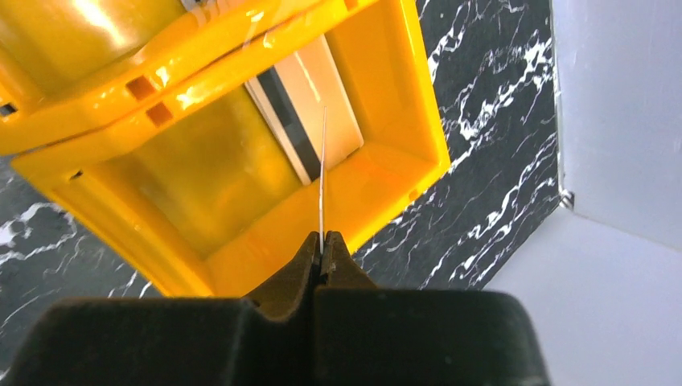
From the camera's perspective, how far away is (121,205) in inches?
6.05

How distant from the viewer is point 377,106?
8.64 inches

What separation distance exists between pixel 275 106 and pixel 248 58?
0.285 feet

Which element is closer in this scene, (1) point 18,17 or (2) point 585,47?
(1) point 18,17

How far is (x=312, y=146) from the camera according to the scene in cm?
23.7

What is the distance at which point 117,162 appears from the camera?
0.594 ft

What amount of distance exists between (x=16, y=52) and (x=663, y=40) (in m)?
0.482

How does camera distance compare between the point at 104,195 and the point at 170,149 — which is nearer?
the point at 104,195

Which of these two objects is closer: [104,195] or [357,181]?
[104,195]

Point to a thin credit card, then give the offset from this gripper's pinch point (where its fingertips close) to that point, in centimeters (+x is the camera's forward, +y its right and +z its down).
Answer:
[322, 209], offset (6.0, -0.4, -1.0)

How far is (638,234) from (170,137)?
603 millimetres

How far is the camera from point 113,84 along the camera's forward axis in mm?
109

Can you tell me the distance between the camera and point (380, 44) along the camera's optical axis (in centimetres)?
18.4

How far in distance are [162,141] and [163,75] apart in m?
0.086

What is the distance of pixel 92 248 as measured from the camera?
0.627ft

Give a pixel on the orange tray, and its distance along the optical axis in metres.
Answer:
(418, 129), 0.204 metres

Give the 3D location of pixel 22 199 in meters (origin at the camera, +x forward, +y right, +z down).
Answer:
(0.167, -0.155, 0.001)

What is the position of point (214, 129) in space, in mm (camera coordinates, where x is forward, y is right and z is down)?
(204, -75, -40)

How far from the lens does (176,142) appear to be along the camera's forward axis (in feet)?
0.640
